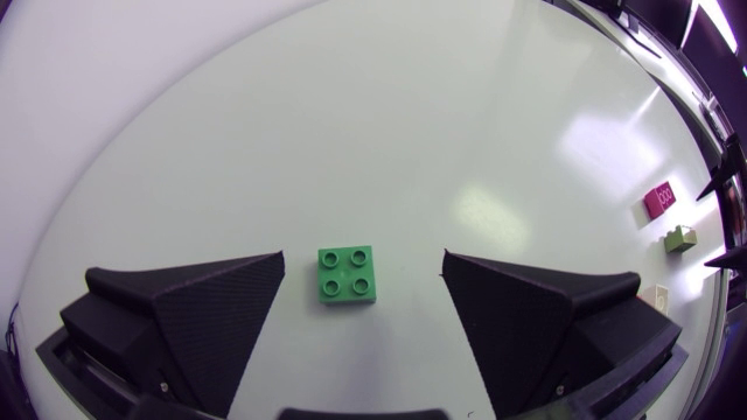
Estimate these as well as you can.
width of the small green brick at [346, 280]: 3.1cm
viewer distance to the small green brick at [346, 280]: 14.0cm
